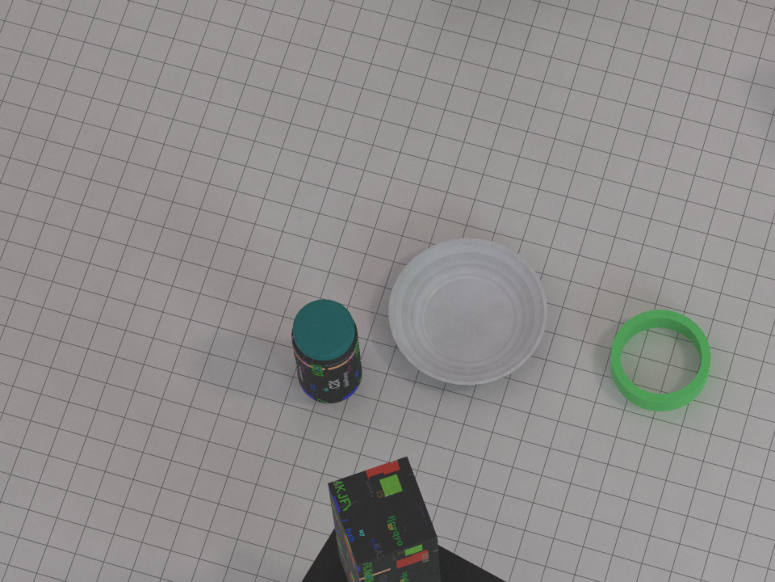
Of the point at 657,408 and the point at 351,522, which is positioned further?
the point at 657,408

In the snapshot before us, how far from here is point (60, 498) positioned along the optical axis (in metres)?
2.988

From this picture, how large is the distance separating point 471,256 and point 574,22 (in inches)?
10.84

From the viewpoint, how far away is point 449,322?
3.038 m

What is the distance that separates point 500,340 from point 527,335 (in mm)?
28

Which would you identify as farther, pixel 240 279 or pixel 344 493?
pixel 240 279

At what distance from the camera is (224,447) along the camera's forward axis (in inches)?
118.19

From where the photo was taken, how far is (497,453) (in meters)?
2.990

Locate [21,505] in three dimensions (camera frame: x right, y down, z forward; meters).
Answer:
(-0.339, 0.198, 2.987)

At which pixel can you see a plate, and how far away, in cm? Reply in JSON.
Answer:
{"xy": [467, 311], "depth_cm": 304.2}

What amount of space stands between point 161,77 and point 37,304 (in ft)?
0.863

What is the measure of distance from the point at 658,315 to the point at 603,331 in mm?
56

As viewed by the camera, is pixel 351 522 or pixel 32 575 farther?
pixel 32 575

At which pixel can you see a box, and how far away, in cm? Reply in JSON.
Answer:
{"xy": [384, 526], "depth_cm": 261.8}

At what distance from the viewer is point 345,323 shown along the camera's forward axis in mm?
2915

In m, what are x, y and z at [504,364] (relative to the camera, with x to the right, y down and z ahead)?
(0.109, 0.069, 3.006)

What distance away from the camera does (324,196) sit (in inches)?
121.97

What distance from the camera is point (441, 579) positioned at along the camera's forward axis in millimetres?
2801

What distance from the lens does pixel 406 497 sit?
2.627m
